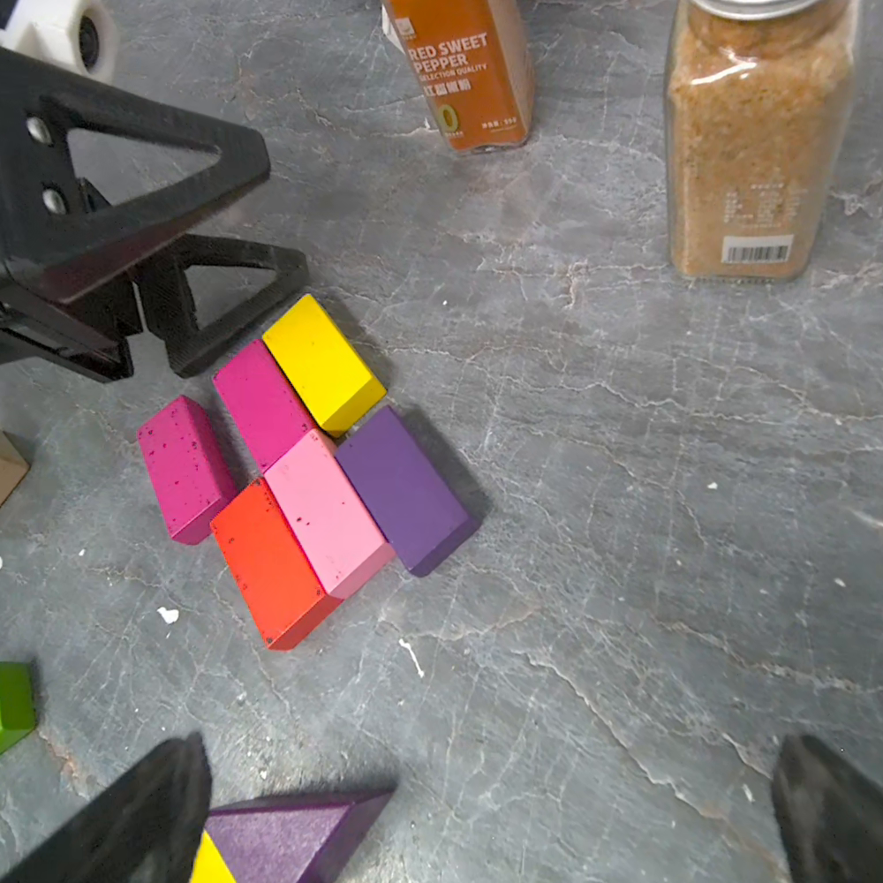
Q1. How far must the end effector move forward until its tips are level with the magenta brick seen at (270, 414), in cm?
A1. 17.2 cm

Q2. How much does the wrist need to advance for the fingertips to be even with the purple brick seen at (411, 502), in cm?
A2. 12.6 cm

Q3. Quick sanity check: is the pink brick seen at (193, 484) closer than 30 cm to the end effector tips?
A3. yes

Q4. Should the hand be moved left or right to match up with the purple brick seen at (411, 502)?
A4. left

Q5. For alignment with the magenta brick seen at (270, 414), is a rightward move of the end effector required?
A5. no

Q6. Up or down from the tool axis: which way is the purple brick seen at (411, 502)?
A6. down

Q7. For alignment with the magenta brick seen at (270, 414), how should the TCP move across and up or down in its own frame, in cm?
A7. 9.9 cm left and 2.3 cm down

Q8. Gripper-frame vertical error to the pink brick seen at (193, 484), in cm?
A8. 4.7 cm down

